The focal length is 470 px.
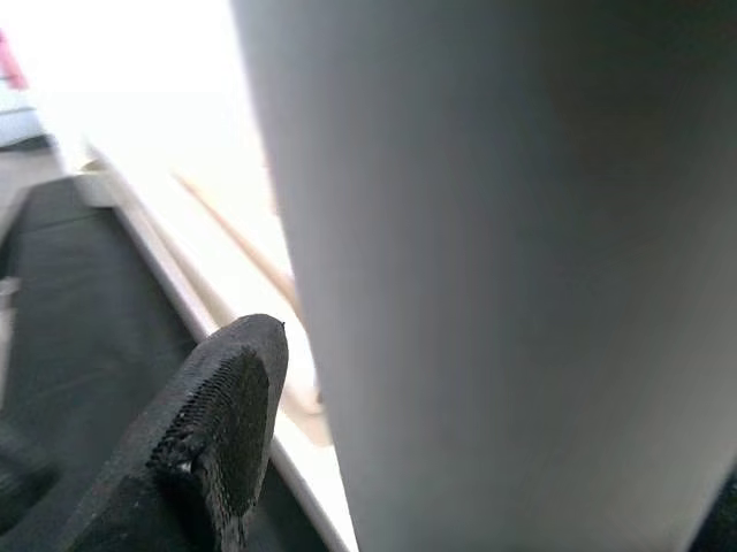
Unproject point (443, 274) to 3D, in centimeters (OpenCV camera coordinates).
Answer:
(0.9, 0.0, 5.5)

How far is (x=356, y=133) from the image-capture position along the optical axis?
0.162 ft

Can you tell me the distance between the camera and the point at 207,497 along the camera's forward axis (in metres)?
0.06

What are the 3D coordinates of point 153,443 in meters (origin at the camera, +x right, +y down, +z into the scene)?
(-0.029, 0.023, 0.062)

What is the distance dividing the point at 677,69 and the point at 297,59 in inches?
1.58

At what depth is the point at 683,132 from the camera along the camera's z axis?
0.145ft

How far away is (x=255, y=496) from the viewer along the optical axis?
7.7 centimetres

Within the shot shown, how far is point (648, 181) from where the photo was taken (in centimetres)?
4.6

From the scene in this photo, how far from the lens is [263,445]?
3.08 inches

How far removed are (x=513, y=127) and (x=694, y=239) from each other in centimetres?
2.4

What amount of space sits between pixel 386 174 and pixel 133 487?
4.9cm

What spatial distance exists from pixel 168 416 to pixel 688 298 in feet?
0.23

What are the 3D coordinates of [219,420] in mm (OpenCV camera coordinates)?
(-20, 20, 63)

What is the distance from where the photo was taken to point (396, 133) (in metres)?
0.05

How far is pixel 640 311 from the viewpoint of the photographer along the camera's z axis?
5.2 centimetres

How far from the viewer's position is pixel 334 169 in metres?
0.05
